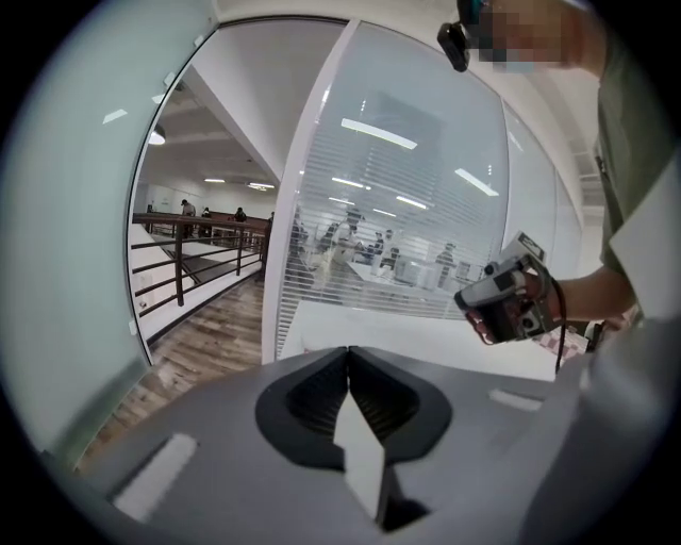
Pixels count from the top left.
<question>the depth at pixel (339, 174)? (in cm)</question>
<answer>The camera is 53 cm from pixel (339, 174).</answer>
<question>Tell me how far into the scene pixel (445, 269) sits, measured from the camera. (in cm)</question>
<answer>Close to 66 cm.</answer>
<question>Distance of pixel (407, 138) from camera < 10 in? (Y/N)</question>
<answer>N</answer>
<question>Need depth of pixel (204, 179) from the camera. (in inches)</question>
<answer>Close to 146 in.</answer>
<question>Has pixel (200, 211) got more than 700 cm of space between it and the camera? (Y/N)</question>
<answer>N</answer>
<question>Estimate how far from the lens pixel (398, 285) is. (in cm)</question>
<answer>It's about 65 cm away.</answer>
